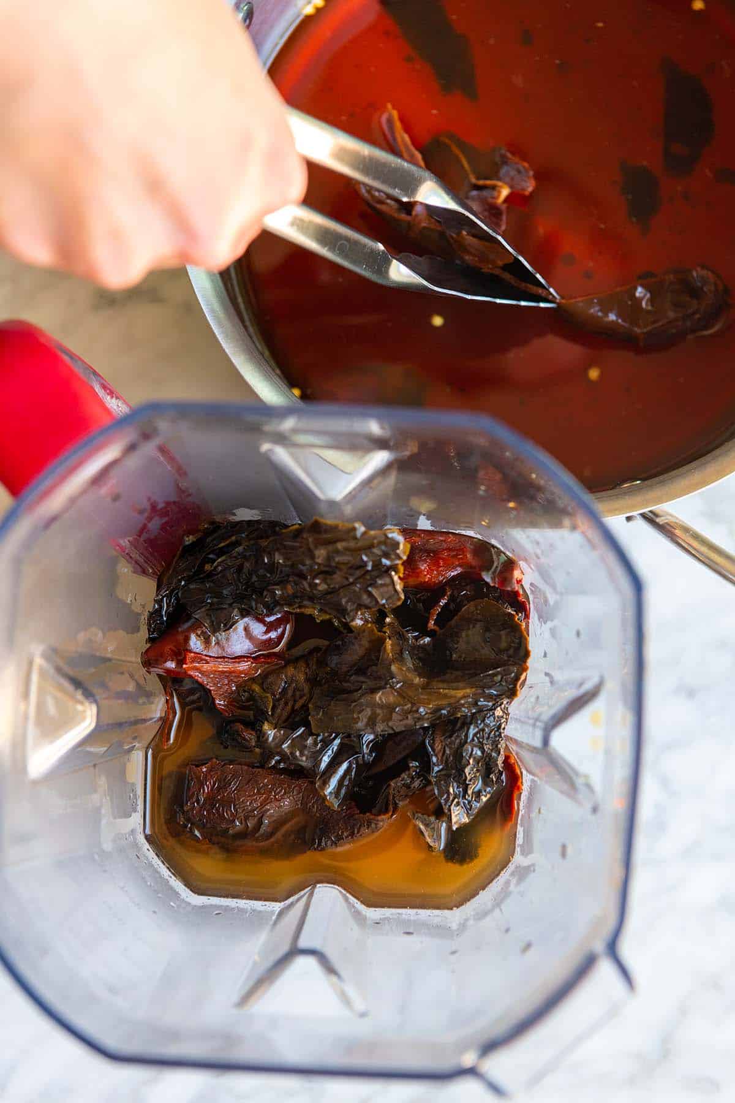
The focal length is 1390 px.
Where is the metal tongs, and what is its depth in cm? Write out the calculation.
Pixel: (403, 191)
Edge pixels: (289, 122), (554, 306)
Apparent span = sqrt((554 - 289)**2 + (306 - 122)**2) = 323 px
Actual span ~ 9.5 cm
Distance = focal length * actual span / apparent span = 1390 * 9.5 / 323 = 40.9 cm
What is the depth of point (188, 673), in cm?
37.9
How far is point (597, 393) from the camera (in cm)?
43.2
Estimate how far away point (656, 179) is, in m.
0.43
